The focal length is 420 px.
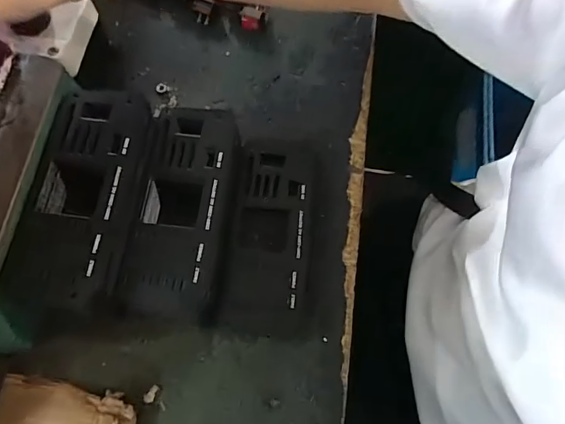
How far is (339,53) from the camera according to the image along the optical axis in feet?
1.23

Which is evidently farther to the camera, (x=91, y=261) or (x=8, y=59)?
(x=8, y=59)

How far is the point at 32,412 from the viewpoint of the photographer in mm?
286

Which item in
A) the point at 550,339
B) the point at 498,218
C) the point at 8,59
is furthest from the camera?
the point at 498,218

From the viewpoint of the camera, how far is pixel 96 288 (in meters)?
0.26

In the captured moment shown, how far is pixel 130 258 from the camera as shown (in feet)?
0.88

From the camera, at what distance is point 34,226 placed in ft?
0.88

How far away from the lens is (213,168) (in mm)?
299

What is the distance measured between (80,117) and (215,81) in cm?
11.9

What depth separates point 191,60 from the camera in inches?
14.77

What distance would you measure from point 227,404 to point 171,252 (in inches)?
4.27

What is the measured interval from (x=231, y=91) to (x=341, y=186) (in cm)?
12.7

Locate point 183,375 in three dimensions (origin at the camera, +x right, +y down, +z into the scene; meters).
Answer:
(-0.067, 0.112, 0.294)

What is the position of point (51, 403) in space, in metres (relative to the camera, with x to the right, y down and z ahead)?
(-0.152, 0.126, 0.288)

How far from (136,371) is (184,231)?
104 millimetres

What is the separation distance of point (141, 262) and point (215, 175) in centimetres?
7.5

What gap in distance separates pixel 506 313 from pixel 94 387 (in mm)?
274

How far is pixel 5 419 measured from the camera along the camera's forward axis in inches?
11.22

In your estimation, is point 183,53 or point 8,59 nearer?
point 8,59

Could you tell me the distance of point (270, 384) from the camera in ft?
0.95

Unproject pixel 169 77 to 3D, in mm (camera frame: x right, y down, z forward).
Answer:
(-97, -115, 369)

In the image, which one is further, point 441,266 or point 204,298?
point 441,266

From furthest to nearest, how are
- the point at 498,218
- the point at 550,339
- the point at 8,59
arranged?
the point at 498,218, the point at 8,59, the point at 550,339
